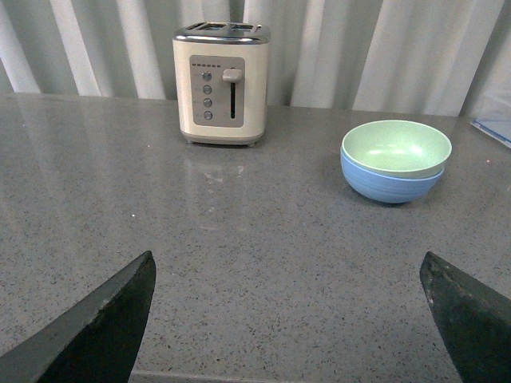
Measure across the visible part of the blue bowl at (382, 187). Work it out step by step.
True size ≈ 10.8 cm
Opposite edges: (342, 172), (430, 188)
Size in the image = sqrt((430 - 342)^2 + (188 - 172)^2) = 89 px
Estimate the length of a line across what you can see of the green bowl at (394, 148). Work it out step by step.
True size ≈ 13.1 cm
Opposite edges: (343, 141), (449, 155)
Size in the image = sqrt((449 - 343)^2 + (155 - 141)^2) = 107 px
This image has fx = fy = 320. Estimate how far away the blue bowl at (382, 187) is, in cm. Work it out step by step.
Depth = focal length * true size / size in the image = 320 * 10.8 / 89 = 38.8 cm
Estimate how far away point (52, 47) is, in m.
0.76
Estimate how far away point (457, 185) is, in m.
0.48
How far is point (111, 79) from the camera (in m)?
0.80
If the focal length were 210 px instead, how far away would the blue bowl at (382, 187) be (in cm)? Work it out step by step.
Depth = focal length * true size / size in the image = 210 * 10.8 / 89 = 25.5 cm
